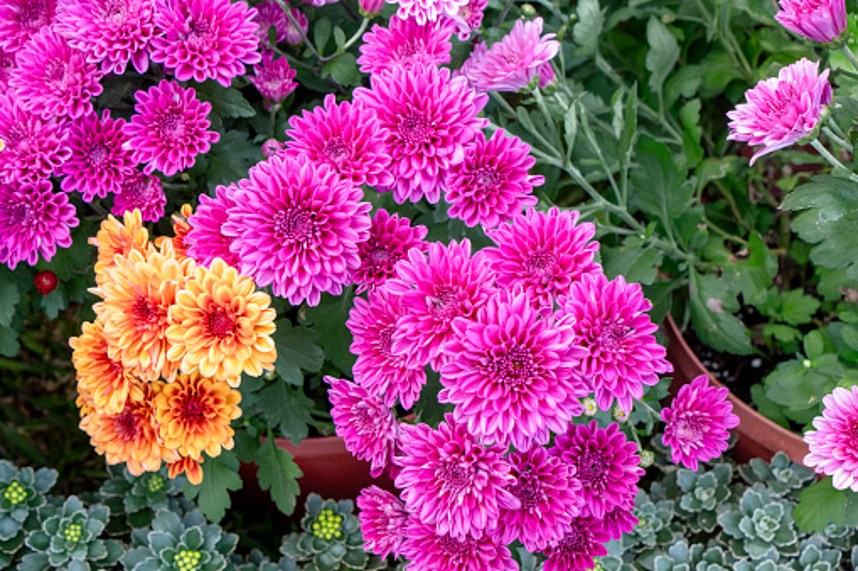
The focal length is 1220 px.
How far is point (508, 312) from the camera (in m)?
0.526
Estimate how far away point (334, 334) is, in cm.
66.2
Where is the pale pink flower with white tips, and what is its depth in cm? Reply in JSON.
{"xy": [781, 108], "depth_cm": 57.2}
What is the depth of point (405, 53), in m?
0.637
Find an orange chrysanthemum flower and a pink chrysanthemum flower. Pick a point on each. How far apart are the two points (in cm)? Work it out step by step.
Orange chrysanthemum flower: pixel (142, 310), depth ≈ 57.0 cm
Pink chrysanthemum flower: pixel (513, 373), depth ≈ 52.7 cm
Gap across the image ≈ 17.3 cm
Depth gap = 57.0 − 52.7 = 4.3 cm
Distance = √(gap across the image² + depth gap²) = √(17.3² + 4.3²) = 17.8 cm
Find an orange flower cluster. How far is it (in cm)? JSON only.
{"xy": [167, 351], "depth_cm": 56.6}
